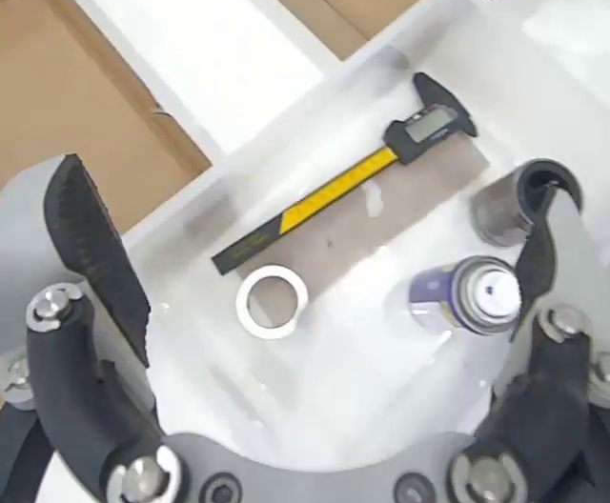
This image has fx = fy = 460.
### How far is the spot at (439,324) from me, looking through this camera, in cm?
approx. 30.7 centimeters

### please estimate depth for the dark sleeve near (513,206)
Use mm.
approx. 289 millimeters

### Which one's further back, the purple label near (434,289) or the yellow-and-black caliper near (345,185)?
the yellow-and-black caliper

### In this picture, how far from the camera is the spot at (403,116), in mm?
approx. 367 millimeters

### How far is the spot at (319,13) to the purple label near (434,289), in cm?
approx. 22.7 centimeters

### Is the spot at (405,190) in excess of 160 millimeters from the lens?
yes

